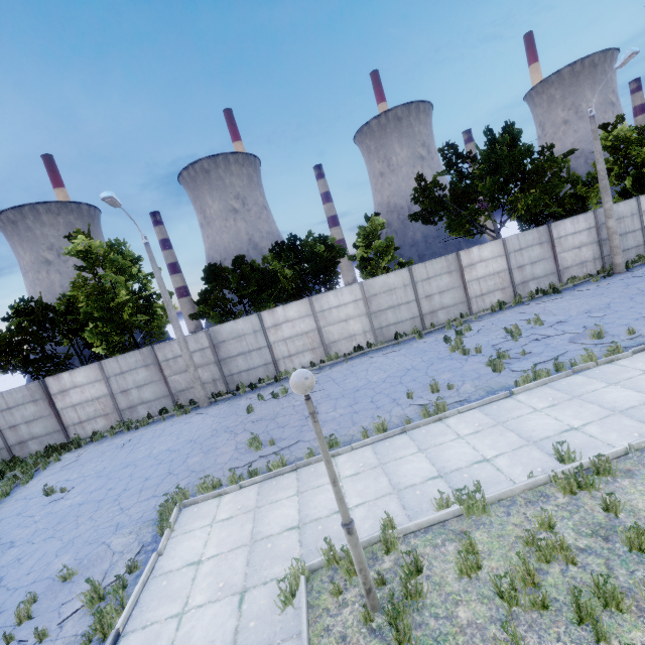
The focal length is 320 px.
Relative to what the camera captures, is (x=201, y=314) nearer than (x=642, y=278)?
No

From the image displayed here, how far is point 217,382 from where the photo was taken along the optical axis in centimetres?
1764

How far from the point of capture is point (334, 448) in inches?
345

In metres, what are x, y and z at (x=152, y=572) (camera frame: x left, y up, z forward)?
(3.30, -4.87, 6.27)

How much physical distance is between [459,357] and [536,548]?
883 centimetres

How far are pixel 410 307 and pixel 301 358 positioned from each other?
267 inches

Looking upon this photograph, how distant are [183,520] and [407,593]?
5.61 meters

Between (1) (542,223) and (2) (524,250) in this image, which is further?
(1) (542,223)

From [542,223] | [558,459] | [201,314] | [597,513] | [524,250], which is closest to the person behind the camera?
[597,513]

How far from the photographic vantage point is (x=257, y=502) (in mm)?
7465

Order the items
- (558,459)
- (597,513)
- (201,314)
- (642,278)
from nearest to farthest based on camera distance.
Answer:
1. (597,513)
2. (558,459)
3. (642,278)
4. (201,314)

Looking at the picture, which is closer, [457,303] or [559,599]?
[559,599]

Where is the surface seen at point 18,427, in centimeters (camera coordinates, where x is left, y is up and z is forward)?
(1583, -549, 1680)

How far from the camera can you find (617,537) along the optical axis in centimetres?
436

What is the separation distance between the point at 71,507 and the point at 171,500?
14.8ft

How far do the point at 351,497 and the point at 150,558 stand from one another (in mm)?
4191

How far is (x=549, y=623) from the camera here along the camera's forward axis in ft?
12.1

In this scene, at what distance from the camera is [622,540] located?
4250mm

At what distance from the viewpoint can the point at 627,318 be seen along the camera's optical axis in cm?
1151

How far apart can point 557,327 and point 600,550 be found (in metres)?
10.5

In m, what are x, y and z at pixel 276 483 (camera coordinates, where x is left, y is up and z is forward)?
(1.14, -3.98, 7.99)

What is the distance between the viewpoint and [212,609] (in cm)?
512

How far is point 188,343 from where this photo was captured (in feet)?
56.1
